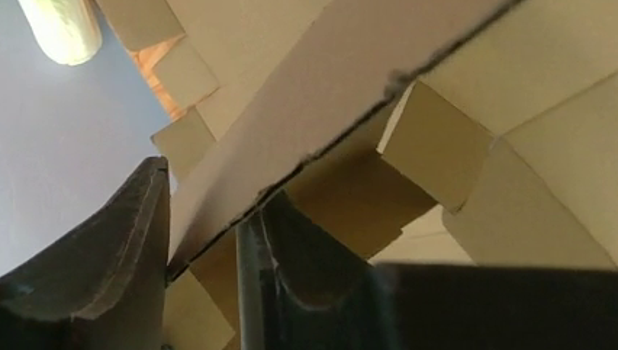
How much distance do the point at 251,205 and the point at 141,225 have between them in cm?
1.9

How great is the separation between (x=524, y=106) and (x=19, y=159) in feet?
1.736

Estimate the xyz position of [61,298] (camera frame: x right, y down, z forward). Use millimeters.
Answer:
(-28, 14, 68)

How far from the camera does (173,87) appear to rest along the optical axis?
2.083 feet

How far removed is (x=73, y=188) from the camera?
0.687m

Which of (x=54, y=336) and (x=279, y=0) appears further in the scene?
(x=279, y=0)

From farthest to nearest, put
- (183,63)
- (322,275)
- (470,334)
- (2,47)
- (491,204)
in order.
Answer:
(2,47) > (183,63) > (491,204) > (322,275) > (470,334)

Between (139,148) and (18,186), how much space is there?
149 mm

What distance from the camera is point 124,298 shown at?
75 millimetres

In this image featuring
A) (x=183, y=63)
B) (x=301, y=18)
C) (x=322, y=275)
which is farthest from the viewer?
(x=183, y=63)

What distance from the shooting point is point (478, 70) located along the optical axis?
0.377m

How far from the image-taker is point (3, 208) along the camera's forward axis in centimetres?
64.5

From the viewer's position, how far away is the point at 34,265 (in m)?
0.083

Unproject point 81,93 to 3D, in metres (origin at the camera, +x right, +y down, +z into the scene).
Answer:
(-0.271, -0.096, 0.709)

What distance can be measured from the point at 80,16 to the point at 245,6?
262 mm

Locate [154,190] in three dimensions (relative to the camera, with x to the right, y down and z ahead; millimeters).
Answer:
(-30, 3, 119)

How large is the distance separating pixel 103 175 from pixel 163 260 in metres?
0.623

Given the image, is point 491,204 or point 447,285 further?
point 491,204

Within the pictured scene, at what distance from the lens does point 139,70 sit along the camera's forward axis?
74.9cm

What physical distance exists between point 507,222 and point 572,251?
4.2cm

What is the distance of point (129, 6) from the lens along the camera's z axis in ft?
1.862

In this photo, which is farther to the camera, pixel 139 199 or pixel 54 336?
pixel 139 199

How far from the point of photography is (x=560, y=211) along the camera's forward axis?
0.394 metres
